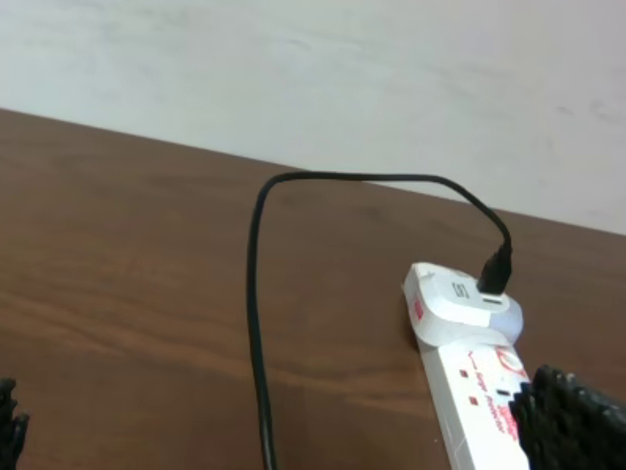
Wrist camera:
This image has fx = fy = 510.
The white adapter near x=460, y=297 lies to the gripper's right.
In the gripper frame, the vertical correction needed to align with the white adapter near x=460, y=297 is 4.2 inches down.
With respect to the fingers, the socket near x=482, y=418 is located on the right.
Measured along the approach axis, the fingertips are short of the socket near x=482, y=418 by 6.0 inches.
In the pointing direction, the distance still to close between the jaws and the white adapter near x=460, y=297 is 8.7 inches.
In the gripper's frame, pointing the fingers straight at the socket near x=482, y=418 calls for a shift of 5.1 inches right and 5.8 inches down.
